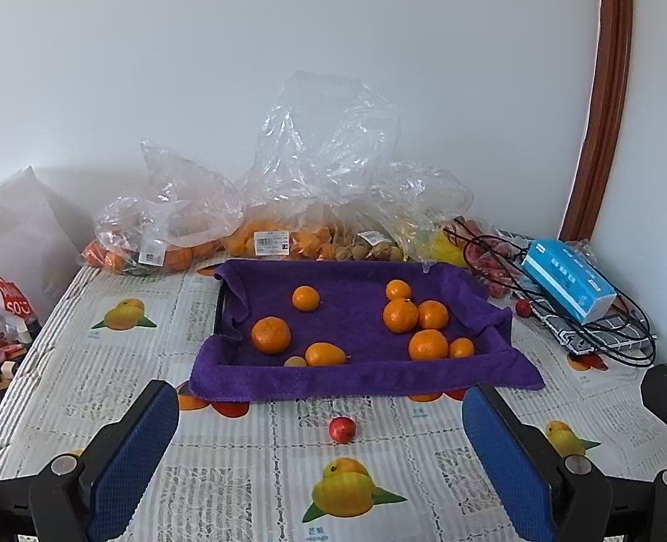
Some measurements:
- depth at the purple towel at (365, 382): 36.4 centimeters
- estimated 3D distance, the blue tissue box at (567, 280) to the small red fruit at (341, 429): 42.6 centimeters
- closer to camera (the small red fruit at (341, 429) vs the blue tissue box at (567, 280)): The small red fruit
- camera range to the surface at (33, 204): 47.6 centimeters
- the surface at (556, 470)-the surface at (190, 29) closer to camera: The surface at (556, 470)
- camera-to-surface at (575, 64) distance: 58.1 centimeters
- range to the surface at (30, 215): 47.4 centimeters
- the surface at (575, 64) to the purple towel at (365, 382) dist: 74.2 centimeters
